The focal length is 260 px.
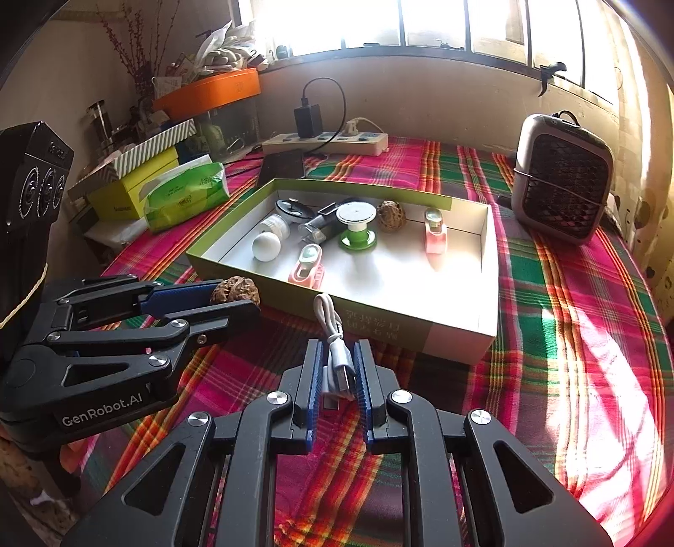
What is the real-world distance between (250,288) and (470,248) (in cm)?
19.1

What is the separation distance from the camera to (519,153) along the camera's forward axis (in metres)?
0.20

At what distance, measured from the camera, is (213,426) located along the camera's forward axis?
0.210 ft

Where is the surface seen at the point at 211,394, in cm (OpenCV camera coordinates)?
(-8.3, 7.5, 14.8)

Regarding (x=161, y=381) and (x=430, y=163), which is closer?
(x=161, y=381)

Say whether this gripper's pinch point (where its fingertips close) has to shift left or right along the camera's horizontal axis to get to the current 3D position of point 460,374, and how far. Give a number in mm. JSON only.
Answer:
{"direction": "right", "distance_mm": 76}

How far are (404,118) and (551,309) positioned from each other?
501mm

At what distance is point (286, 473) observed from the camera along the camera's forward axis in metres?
0.11

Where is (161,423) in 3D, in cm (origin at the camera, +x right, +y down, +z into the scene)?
(-12.2, 9.9, 13.1)

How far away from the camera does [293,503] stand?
9.9cm

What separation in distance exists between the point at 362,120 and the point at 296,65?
24.9 cm

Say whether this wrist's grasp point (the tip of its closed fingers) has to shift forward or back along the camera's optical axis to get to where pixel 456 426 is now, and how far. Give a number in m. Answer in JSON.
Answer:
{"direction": "back", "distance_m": 0.063}

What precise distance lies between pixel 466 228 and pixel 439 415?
207 mm

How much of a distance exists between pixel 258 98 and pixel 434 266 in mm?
651

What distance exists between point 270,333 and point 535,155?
0.29 meters

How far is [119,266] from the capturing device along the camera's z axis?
27.6 centimetres

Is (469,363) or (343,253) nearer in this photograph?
(469,363)

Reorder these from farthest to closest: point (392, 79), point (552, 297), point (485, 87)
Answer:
1. point (392, 79)
2. point (485, 87)
3. point (552, 297)

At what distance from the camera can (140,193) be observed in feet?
0.94

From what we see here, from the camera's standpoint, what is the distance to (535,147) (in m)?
0.17

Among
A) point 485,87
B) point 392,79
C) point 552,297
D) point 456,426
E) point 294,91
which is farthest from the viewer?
point 294,91

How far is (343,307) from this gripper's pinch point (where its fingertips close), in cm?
3.2

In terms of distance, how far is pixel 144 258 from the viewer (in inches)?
10.84

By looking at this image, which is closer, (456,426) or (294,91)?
(456,426)

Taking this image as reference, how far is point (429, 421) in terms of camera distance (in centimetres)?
6.6

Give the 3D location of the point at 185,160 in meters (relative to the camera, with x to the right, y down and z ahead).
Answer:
(-0.378, -0.310, 0.523)

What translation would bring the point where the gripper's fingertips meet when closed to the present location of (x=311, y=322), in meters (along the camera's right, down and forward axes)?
(-0.018, -0.008, 0.053)
